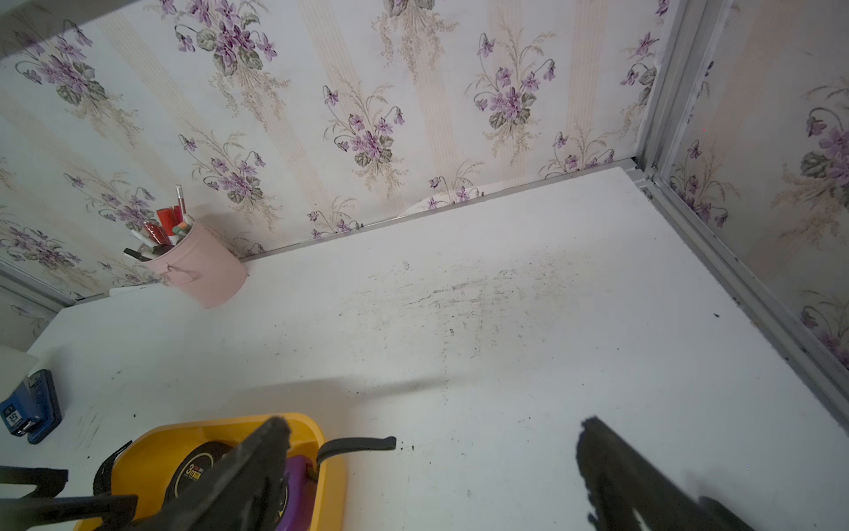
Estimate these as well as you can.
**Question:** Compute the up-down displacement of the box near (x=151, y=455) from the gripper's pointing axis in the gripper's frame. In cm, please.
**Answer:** Down 23.5 cm.

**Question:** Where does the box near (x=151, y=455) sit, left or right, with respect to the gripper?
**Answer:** Left.

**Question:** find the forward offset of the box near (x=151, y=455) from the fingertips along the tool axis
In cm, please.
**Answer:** 14.0 cm.

